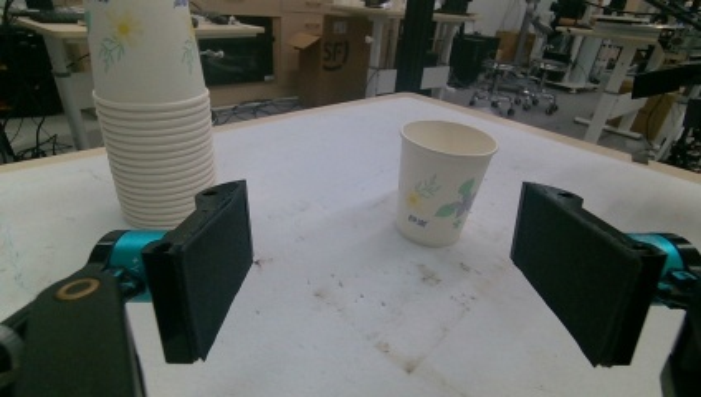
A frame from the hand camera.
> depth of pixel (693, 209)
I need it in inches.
14.8 in
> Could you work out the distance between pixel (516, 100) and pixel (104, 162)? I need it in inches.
147.5 in
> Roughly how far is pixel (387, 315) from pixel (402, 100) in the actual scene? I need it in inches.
20.5 in
